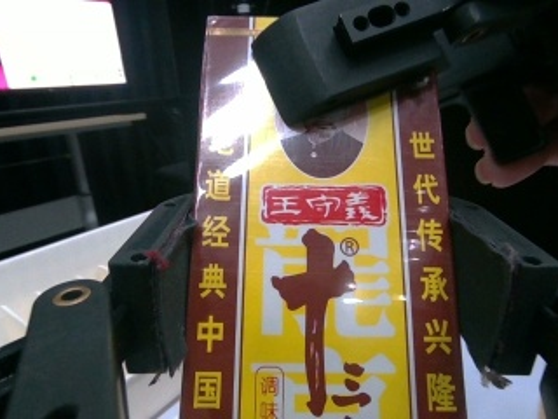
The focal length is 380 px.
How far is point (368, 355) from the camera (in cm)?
7.1
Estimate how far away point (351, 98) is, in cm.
8.5
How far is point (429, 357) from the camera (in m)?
0.071
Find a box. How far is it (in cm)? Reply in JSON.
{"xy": [323, 334], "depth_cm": 7.1}
